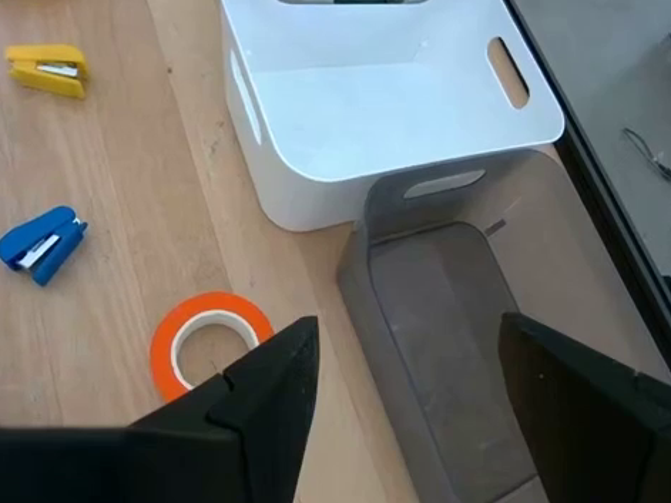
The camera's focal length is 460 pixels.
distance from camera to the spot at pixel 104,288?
About 25.4cm.
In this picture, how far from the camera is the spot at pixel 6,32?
About 29.1cm from the camera.
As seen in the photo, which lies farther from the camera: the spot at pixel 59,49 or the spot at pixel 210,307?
The spot at pixel 59,49 is more distant.
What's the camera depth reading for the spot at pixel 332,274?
Maybe 29.5cm.
